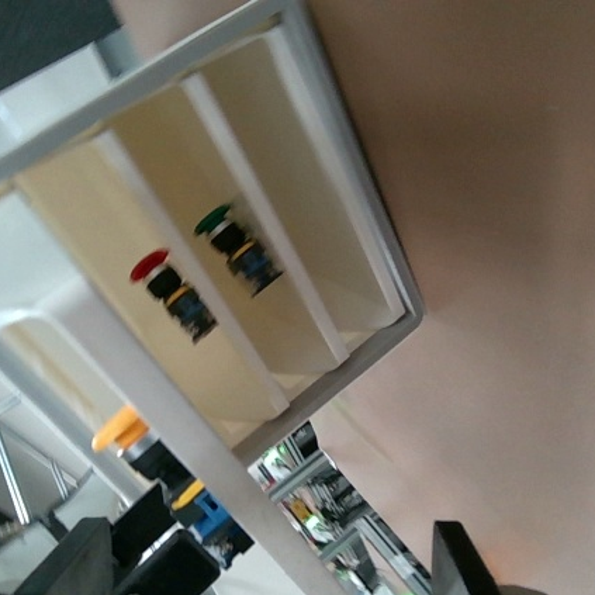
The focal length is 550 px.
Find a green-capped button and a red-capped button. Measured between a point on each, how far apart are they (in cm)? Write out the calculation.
Green-capped button: pixel (232, 248), depth: about 46.4 cm
Red-capped button: pixel (170, 289), depth: about 43.6 cm
Difference across the image: about 5.9 cm
Depth difference = 46.4 - 43.6 = 2.8 cm
Straight-line distance = sqrt(difference across the image^2 + depth difference^2) = sqrt(5.9^2 + 2.8^2) = 6.5 cm
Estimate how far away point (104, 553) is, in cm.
14.7
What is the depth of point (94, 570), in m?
0.140
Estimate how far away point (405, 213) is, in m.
0.411
